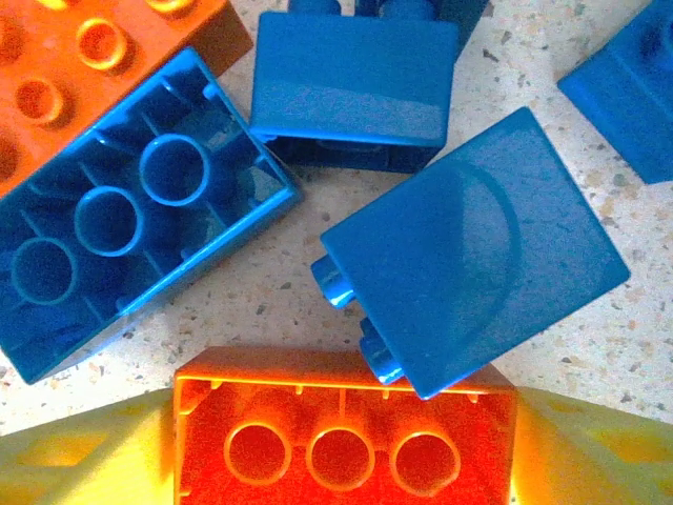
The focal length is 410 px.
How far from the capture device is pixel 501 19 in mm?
92

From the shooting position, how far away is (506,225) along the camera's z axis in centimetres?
6.4

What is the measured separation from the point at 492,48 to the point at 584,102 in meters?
0.023

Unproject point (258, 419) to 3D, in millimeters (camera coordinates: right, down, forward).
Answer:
(-15, 31, 79)

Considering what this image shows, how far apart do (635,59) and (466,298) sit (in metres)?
0.053

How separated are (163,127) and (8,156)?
2.9 centimetres

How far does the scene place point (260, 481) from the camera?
0.258 feet

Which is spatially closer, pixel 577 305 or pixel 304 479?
pixel 577 305

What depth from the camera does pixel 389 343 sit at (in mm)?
66

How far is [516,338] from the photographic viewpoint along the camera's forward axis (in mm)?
64

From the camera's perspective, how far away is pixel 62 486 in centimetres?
5.5

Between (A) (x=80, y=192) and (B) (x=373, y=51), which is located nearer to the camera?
(B) (x=373, y=51)

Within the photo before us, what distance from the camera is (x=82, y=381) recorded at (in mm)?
102

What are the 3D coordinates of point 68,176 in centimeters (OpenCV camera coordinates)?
(-5.3, -1.6, 8.1)

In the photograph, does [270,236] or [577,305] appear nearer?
[577,305]

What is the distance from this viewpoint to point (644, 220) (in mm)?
93

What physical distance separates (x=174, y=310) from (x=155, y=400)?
0.024 m
